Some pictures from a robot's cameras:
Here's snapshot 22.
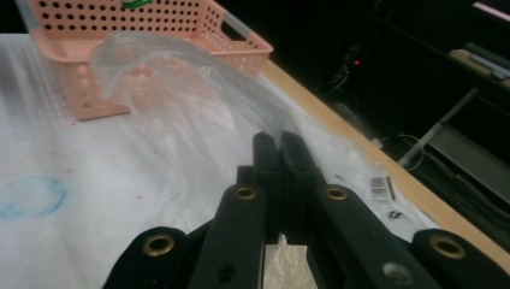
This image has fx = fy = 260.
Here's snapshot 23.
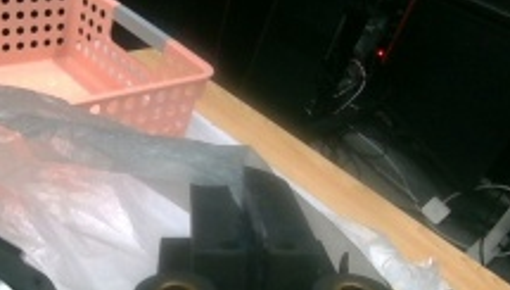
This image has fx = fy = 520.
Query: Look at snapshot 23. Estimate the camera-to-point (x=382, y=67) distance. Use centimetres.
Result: About 206.1 centimetres
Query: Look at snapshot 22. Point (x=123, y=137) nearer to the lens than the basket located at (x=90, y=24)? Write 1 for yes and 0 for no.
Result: 1
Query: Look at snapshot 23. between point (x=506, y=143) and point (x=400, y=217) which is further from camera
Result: Point (x=506, y=143)
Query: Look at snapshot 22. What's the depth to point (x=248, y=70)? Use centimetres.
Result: About 40.8 centimetres
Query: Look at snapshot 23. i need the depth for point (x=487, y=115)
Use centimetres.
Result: About 170.7 centimetres
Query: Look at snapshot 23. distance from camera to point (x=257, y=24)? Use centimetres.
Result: About 150.3 centimetres
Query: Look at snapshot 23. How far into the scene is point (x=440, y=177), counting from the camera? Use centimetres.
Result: About 187.1 centimetres
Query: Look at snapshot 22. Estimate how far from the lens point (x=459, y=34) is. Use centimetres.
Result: About 139.3 centimetres
